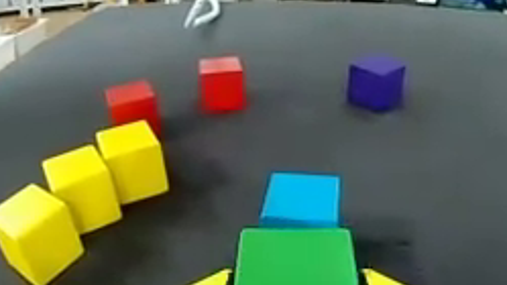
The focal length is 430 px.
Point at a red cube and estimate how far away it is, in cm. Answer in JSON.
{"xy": [220, 74], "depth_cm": 29.6}
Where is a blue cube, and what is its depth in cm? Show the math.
Position in the image: (302, 200)
Endpoints: (265, 200), (339, 200)
Apparent size = 339 - 265 = 74 px
Physical size ~ 2.9 cm
Depth = focal length * physical size / apparent size = 430 * 2.9 / 74 = 16.9 cm
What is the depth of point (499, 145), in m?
0.268
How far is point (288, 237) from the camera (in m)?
0.108
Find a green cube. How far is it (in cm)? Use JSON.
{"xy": [296, 275], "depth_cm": 9.6}
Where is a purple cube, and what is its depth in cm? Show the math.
Position in the image: (373, 74)
Endpoints: (349, 83), (402, 83)
Apparent size = 402 - 349 = 53 px
Physical size ~ 3.9 cm
Depth = focal length * physical size / apparent size = 430 * 3.9 / 53 = 31.6 cm
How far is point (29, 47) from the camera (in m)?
2.695
